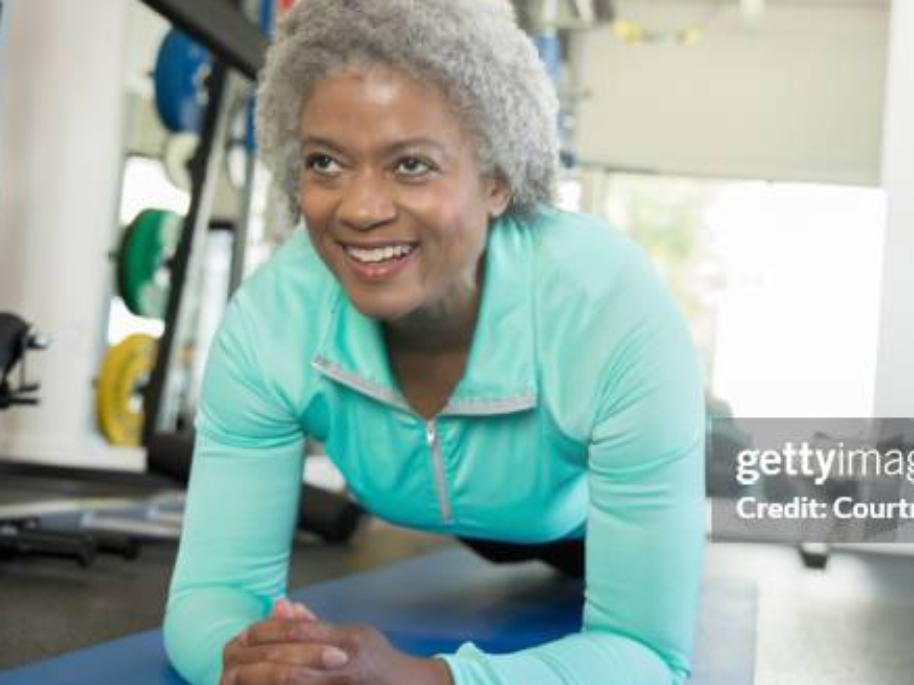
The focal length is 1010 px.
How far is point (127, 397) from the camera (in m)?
3.314
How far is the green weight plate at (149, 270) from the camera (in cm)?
320.2
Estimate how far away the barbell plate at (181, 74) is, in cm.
319.1
